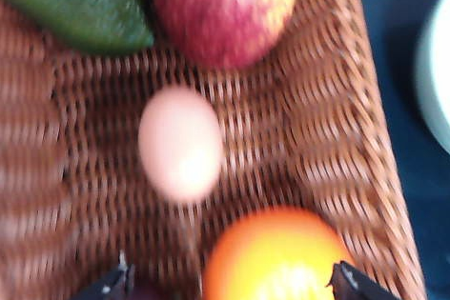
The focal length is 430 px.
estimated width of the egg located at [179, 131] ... 43mm
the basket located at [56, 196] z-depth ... 230mm
